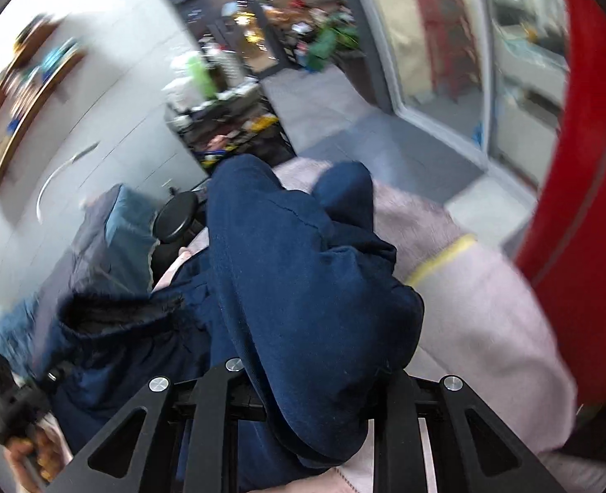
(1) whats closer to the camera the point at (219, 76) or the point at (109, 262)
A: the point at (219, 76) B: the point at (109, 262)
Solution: A
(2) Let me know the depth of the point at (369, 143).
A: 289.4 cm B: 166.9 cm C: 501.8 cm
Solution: B
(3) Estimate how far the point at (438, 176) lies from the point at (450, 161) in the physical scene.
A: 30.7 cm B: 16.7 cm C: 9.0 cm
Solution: B
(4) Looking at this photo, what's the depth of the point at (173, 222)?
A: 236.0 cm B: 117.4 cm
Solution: B
